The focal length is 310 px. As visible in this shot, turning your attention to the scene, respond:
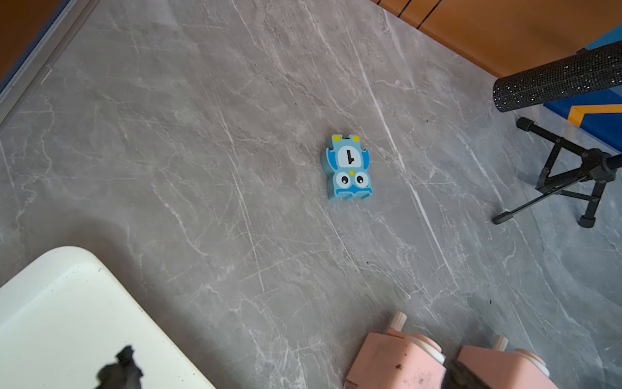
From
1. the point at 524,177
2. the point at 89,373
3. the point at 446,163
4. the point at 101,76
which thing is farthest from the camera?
the point at 524,177

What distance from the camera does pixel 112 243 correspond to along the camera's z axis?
0.894 feet

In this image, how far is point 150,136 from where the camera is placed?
1.014 ft

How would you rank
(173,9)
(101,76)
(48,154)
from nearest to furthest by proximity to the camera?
(48,154) < (101,76) < (173,9)

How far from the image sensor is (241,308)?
0.29m

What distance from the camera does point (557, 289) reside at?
0.43 metres

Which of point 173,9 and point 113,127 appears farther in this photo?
point 173,9

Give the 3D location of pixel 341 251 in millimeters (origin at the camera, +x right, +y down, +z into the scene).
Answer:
(32, 60, 344)

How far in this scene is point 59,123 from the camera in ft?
0.93

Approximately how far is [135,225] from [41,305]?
0.09m

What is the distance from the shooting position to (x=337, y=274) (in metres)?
0.34

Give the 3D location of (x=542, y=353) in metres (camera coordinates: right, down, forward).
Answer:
(0.286, 0.186, 0.395)

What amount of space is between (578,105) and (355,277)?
0.51 metres

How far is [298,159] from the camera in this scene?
356 mm

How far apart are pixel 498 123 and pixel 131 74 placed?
0.49m

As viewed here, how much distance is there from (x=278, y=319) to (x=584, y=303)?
1.410 ft

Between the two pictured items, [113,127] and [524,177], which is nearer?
[113,127]

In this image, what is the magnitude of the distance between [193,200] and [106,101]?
128 millimetres

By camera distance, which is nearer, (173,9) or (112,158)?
(112,158)

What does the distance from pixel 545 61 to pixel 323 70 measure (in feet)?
1.17

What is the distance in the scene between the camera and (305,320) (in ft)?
1.02

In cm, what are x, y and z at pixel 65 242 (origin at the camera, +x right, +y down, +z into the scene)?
(-21.6, 4.0, 26.1)

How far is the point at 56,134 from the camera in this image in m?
0.28
